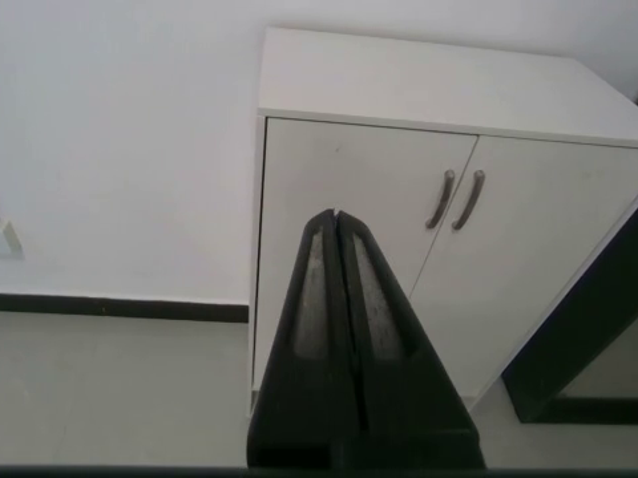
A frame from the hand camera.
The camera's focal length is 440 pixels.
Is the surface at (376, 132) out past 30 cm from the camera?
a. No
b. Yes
b
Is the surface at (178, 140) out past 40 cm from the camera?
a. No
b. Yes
b
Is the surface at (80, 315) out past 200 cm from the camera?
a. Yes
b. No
b
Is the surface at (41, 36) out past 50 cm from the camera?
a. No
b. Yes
b
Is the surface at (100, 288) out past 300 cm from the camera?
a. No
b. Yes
a
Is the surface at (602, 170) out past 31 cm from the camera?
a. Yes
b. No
a
